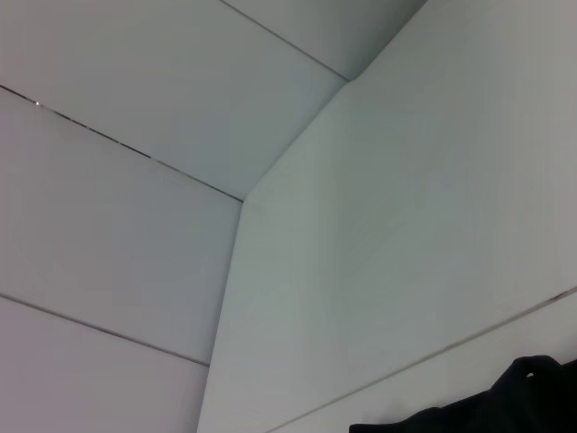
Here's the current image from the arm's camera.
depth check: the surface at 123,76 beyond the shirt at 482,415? Yes.
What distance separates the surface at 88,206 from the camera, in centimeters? ~102.9cm.
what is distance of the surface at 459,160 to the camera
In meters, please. ~0.606m.
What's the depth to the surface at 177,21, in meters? ~0.922m.
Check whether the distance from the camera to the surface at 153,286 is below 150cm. Yes.
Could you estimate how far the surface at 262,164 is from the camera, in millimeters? ~1148mm.
